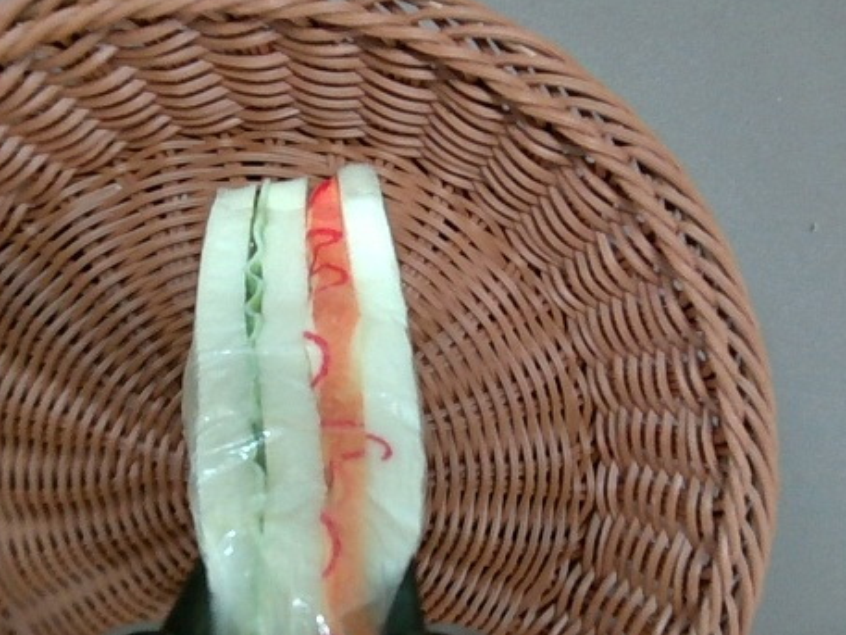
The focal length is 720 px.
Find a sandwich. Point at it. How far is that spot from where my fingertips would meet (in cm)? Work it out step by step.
Where the fingertips would meet: at (309, 591), depth ≈ 16.3 cm
Sandwich: at (306, 461), depth ≈ 14.5 cm
Ahead = object depth − fingertip depth = 14.5 − 16.3 = -1.8 cm
Right of the fingertips ≈ 0.1 cm
Down from the fingertips ≈ -3.2 cm
Straight-line distance = √(ahead² + right² + down²) = √((-1.8)² + 0.1² + (-3.2)²) = 3.7 cm
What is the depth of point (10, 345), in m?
0.232
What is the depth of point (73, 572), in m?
0.246
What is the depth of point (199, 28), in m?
0.184
